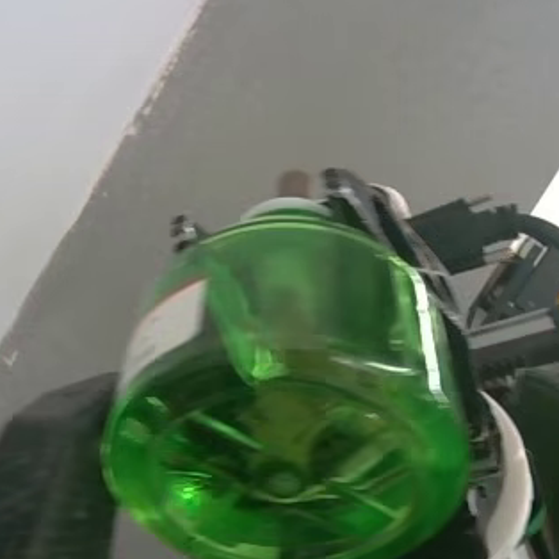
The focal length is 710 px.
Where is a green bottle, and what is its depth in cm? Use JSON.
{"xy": [287, 437], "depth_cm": 8.3}
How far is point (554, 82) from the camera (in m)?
0.687
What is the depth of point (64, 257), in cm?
68.8
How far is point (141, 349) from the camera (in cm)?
8.5
